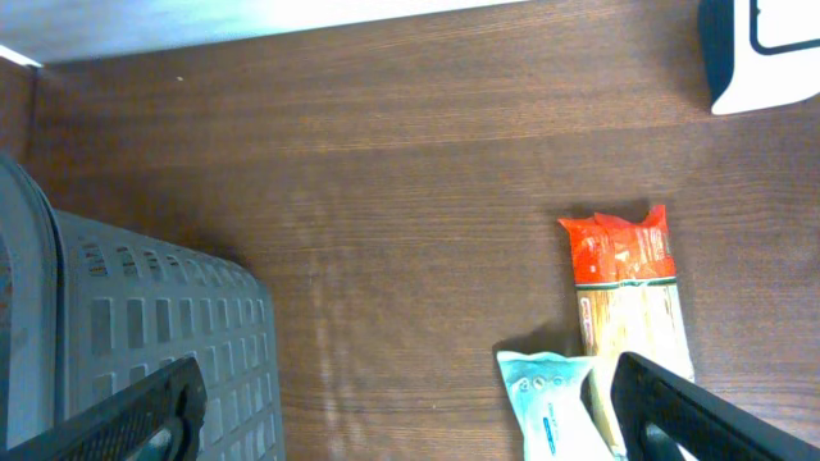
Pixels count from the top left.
Input: In which direction and by how much should the end effector translate sideways to align with the packet at (542, 375)? Use millimetres.
Output: right 116
Input: How far does the hand need to go straight ahead to be even with the packet at (542, 375)? Use millimetres. Number only.
Output: 203
